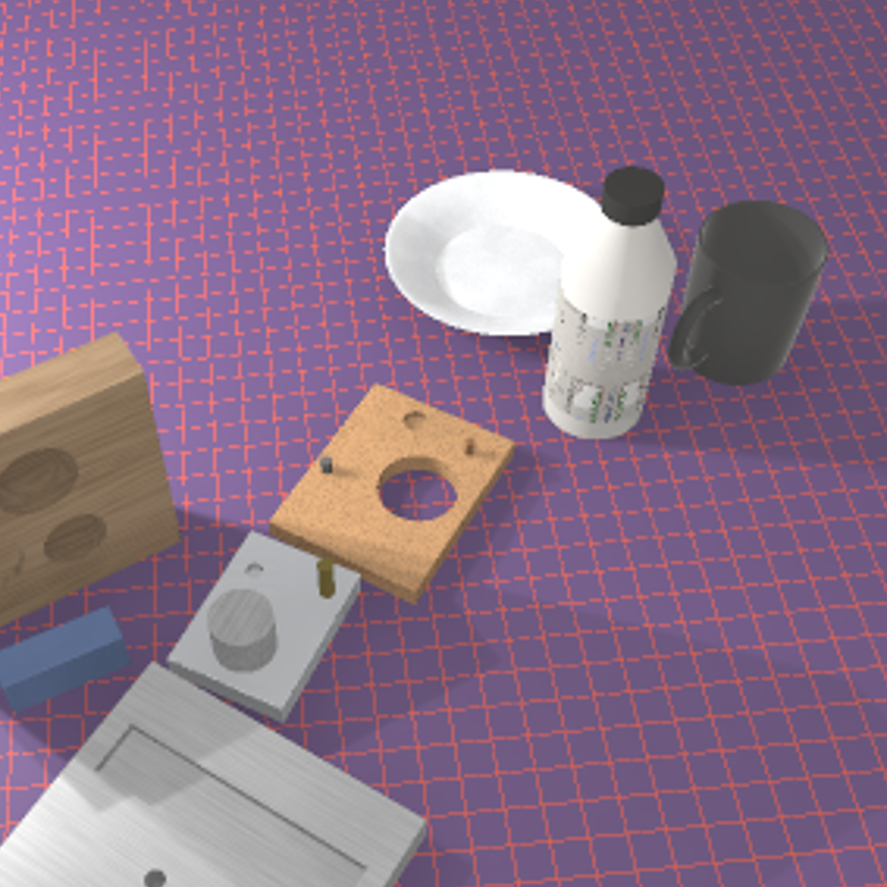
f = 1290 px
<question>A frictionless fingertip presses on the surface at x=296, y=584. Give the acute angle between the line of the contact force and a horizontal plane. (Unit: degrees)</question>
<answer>90 deg</answer>
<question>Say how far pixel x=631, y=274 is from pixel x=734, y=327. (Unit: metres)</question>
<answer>0.11 metres</answer>
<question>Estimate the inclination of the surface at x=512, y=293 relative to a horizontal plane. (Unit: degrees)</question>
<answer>0 deg</answer>
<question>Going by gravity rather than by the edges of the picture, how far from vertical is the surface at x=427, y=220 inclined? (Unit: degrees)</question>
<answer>59 deg</answer>
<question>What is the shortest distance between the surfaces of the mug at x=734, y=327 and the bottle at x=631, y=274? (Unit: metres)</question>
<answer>0.01 metres</answer>
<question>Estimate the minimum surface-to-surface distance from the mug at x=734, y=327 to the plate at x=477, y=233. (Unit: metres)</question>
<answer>0.04 metres</answer>
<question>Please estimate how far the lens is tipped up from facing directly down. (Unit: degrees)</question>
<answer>39 deg</answer>
